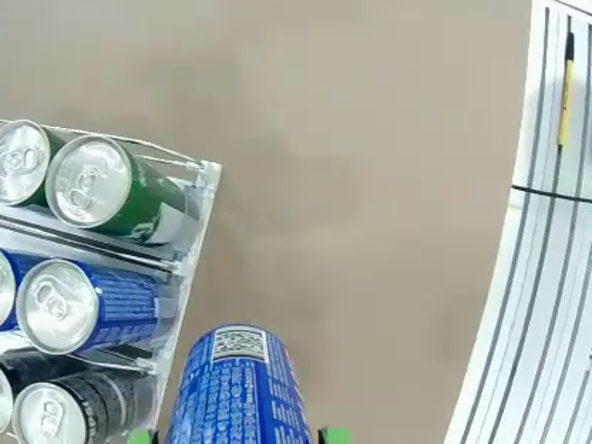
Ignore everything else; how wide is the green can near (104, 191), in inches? 1.8 inches
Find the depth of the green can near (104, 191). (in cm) 26.9 centimetres
